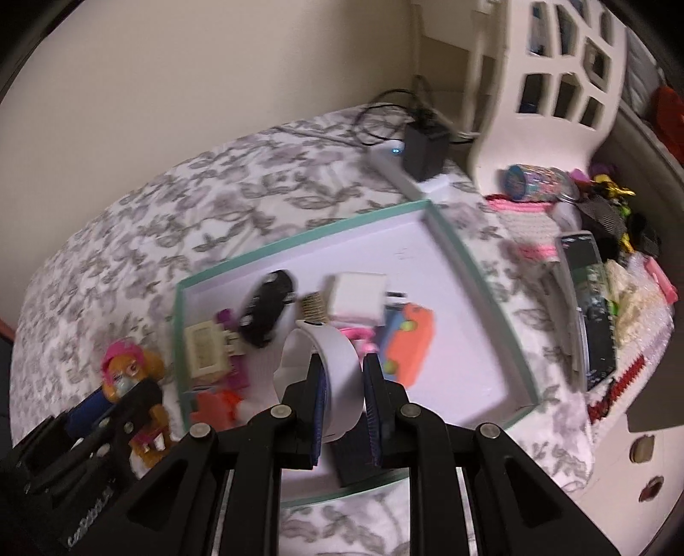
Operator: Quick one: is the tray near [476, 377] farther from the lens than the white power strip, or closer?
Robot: closer
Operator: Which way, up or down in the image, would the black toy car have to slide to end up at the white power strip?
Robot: up
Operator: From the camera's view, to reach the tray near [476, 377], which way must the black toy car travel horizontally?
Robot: right
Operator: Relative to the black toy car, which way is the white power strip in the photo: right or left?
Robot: right
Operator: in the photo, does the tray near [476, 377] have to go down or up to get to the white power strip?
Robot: up
